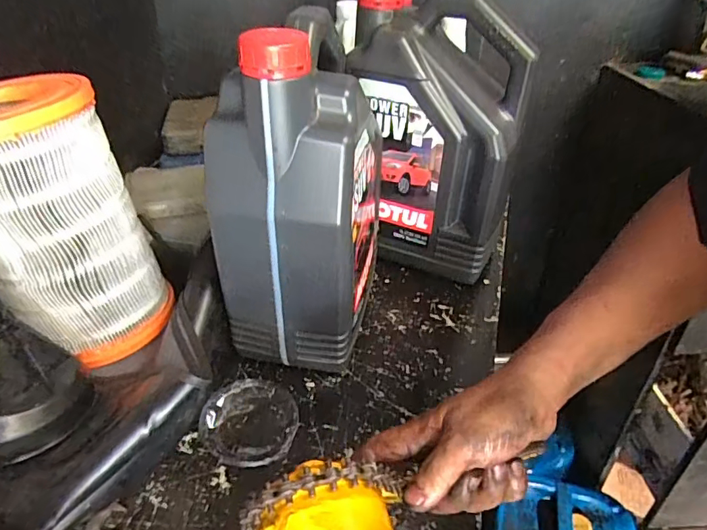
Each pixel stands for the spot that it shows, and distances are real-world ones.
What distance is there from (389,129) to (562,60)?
59.0 centimetres

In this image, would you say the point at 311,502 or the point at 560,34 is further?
the point at 560,34

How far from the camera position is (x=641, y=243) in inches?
14.34

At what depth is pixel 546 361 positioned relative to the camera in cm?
33.5

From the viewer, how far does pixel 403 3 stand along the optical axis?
22.13 inches

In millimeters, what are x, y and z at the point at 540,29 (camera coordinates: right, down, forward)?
(414, -521, 1096)

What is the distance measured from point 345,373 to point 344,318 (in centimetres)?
8.7

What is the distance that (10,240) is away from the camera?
440mm

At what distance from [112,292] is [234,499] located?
240mm

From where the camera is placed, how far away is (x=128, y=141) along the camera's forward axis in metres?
0.88

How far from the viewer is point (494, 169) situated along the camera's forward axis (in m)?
0.60

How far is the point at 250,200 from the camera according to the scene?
425mm

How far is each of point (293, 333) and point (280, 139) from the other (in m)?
0.20

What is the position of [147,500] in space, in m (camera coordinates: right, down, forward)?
(-0.184, 0.212, 0.443)

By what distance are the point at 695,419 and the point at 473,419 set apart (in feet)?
3.11

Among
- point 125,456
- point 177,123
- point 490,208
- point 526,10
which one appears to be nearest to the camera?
point 125,456

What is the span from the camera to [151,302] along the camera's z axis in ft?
1.80

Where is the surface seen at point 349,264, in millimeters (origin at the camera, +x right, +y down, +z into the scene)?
(-4, -1, 460)

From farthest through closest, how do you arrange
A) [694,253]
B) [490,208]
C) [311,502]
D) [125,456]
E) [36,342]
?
[490,208] → [36,342] → [125,456] → [694,253] → [311,502]

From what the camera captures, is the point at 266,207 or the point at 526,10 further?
the point at 526,10

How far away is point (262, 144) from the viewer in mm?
401

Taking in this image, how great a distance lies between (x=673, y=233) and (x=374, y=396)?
12.59 inches

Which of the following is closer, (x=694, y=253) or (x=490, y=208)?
(x=694, y=253)
